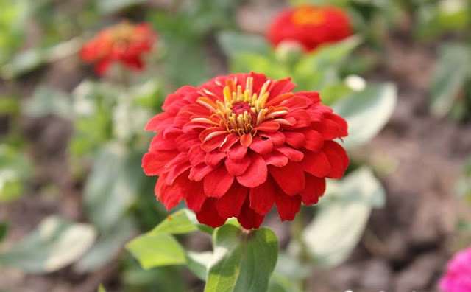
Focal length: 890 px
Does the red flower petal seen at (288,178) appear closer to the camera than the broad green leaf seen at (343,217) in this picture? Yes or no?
Yes.
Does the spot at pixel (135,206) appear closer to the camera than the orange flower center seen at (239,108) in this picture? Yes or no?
No.
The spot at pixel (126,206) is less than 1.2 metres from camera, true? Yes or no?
Yes.
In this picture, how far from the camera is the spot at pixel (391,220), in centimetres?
I'd estimate 57.2 centimetres.
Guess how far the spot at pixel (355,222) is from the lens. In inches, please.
I'd estimate 19.1 inches.
